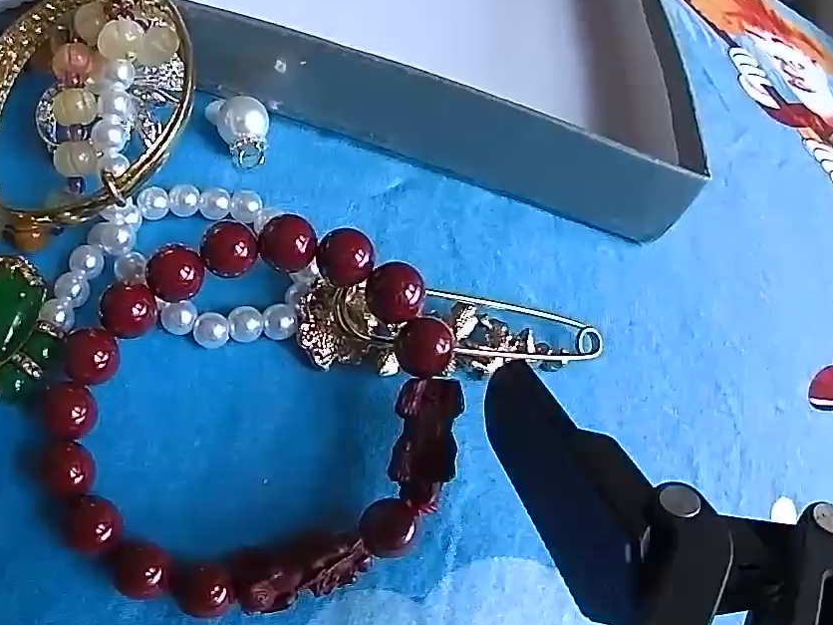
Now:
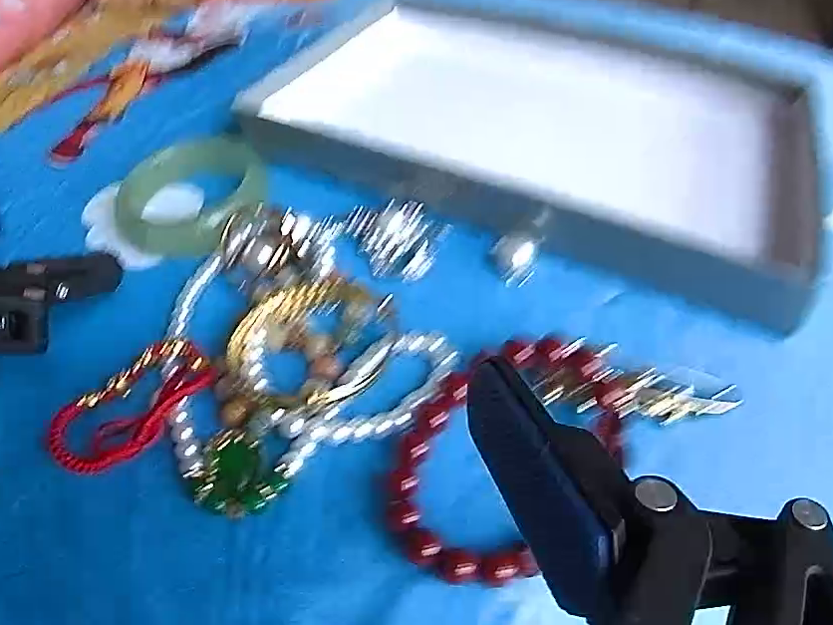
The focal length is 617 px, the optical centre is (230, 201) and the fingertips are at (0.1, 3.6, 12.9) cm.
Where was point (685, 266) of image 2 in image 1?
[501, 144]
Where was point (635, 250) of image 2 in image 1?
[423, 118]
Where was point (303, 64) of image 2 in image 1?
out of view
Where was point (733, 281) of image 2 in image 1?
[576, 169]
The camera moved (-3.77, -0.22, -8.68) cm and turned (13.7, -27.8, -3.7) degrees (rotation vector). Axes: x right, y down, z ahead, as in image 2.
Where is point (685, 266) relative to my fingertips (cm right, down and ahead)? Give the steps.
Same point in image 1: (501, 144)
Lens distortion: too large to triangulate
Depth: about 18.7 cm
Right of the camera: about 17.3 cm
Down from the camera: about 2.5 cm
Offset = (right, down, depth) - fingertips = (17.3, 2.5, 18.7) - (0.1, 3.6, 12.9) = (17.2, -1.1, 5.8) cm
Is that point where the fingertips would close? no
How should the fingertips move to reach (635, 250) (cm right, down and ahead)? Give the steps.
Same point in image 1: (423, 118)
Lens distortion: too large to triangulate
Depth: about 20.2 cm
Right of the camera: about 15.8 cm
Down from the camera: about 1.9 cm
Offset = (right, down, depth) - fingertips = (15.8, 1.9, 20.2) - (0.1, 3.6, 12.9) = (15.7, -1.7, 7.3) cm
Is that point where the fingertips would close? no
